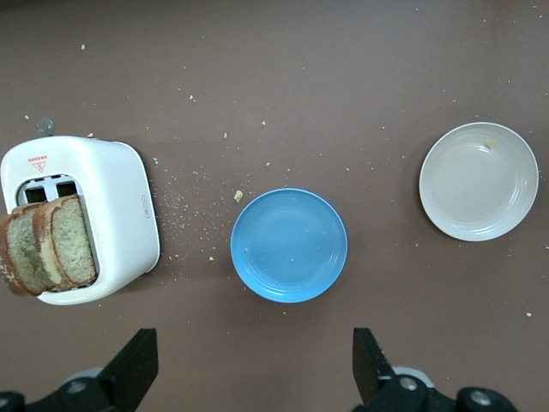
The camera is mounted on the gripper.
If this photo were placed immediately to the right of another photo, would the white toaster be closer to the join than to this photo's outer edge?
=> yes
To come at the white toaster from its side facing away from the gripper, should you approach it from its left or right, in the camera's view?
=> left
